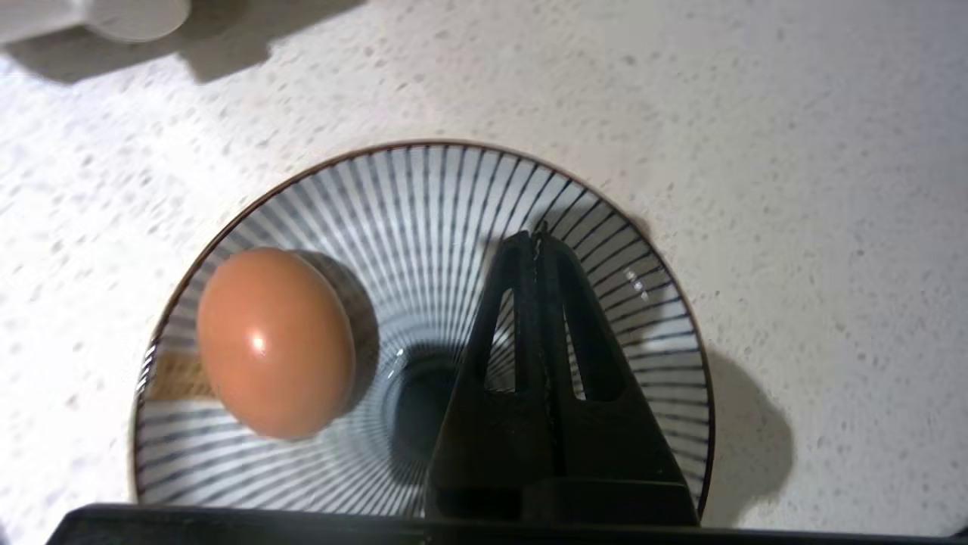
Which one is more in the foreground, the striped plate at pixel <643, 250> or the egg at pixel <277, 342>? the egg
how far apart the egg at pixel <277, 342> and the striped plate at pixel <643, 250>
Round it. 12 centimeters
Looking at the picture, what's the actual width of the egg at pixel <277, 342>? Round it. 4 centimeters
